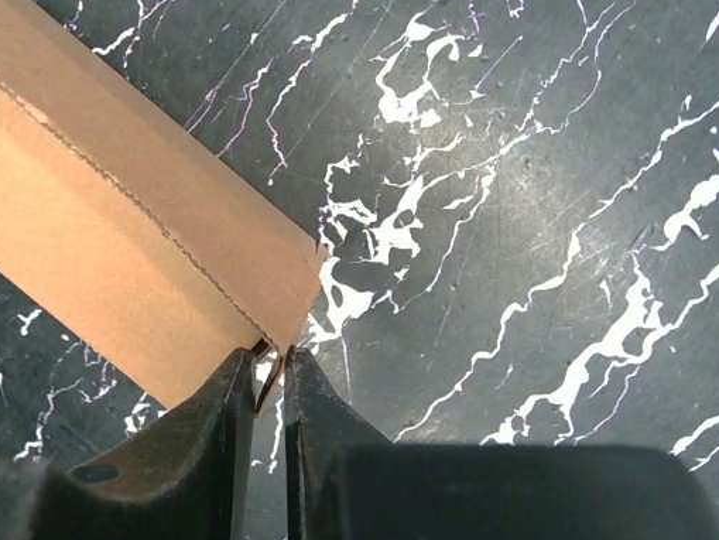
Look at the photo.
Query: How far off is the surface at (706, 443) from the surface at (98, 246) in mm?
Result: 250 millimetres.
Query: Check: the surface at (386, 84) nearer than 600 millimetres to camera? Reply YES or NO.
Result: YES.
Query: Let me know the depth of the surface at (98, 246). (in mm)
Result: 162 millimetres.
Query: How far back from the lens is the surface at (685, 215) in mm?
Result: 252 millimetres.
